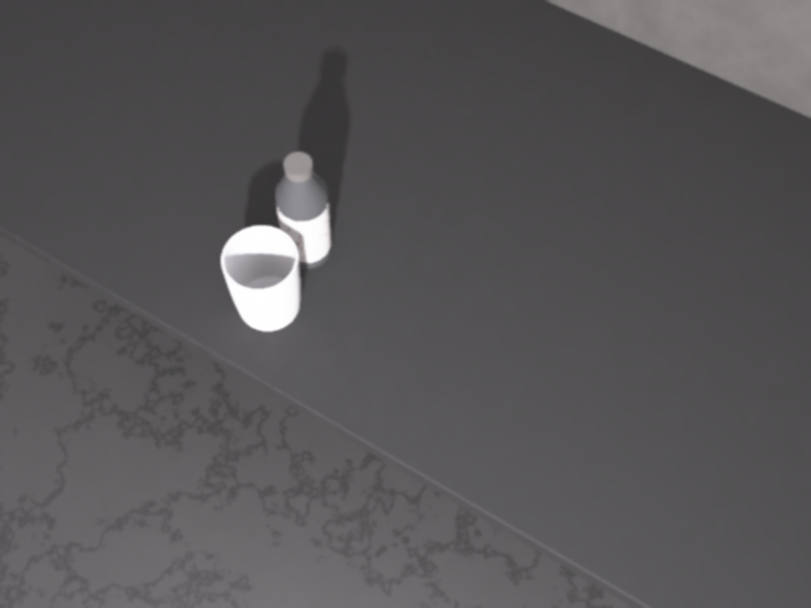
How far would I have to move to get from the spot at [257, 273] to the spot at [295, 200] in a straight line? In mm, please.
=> 134 millimetres
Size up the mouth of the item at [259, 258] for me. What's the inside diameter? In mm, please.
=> 78 millimetres
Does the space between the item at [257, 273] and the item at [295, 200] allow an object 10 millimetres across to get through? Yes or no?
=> yes
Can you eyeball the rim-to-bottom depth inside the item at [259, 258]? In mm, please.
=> 102 millimetres
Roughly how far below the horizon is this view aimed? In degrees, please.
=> 63°
